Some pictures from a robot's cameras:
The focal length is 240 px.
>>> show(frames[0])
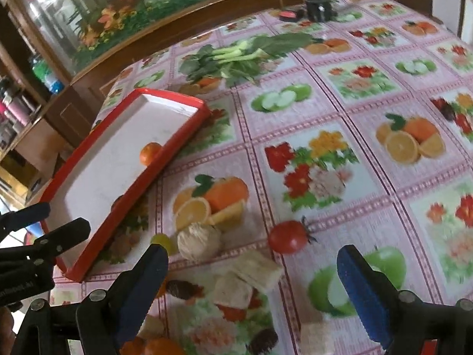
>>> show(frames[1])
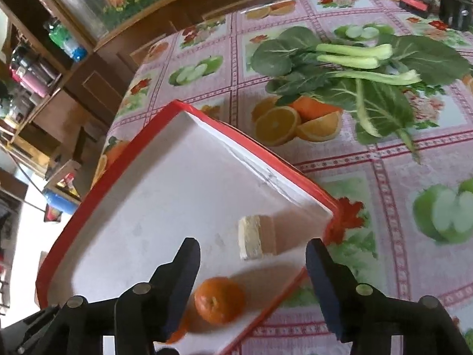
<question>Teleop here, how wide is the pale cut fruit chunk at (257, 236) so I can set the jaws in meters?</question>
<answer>About 0.024 m across.</answer>
